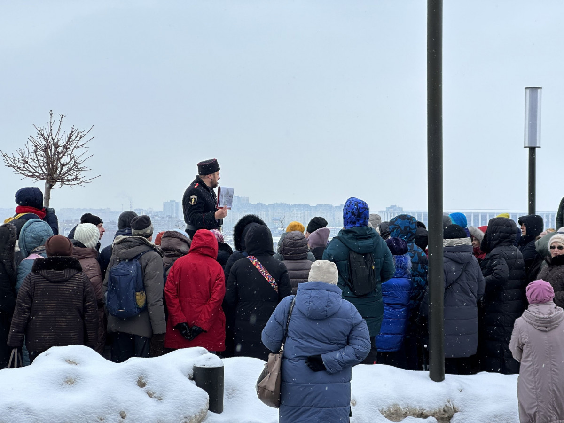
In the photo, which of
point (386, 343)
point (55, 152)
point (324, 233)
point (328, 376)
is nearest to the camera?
point (328, 376)

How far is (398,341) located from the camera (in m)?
6.53

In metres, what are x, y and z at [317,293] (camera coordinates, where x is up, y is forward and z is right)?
(-0.57, 4.31, 0.25)

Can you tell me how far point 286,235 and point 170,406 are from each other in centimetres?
230

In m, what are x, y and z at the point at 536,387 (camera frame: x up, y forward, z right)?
(-1.54, 5.37, 2.23)

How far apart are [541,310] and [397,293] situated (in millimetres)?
1489

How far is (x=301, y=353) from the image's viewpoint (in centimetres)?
432

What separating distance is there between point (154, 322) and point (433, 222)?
292 cm

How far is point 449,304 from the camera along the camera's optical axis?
640 centimetres

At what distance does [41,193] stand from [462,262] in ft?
16.0

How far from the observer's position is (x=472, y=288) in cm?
639

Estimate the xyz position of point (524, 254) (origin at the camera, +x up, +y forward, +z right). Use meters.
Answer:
(-0.51, 7.23, 2.85)

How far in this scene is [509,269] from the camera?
21.5ft

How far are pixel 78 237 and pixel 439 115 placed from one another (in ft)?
12.8

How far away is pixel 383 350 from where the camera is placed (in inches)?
258

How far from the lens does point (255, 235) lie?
6.14 m

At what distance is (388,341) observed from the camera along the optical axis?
6484 millimetres

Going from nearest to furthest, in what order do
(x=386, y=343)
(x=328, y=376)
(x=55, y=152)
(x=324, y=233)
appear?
(x=328, y=376)
(x=386, y=343)
(x=324, y=233)
(x=55, y=152)

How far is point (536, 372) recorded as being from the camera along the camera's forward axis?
5.37 m

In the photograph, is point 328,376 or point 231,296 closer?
point 328,376

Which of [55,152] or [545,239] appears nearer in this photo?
[545,239]

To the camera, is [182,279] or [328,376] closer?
[328,376]

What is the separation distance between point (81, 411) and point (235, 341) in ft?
6.56
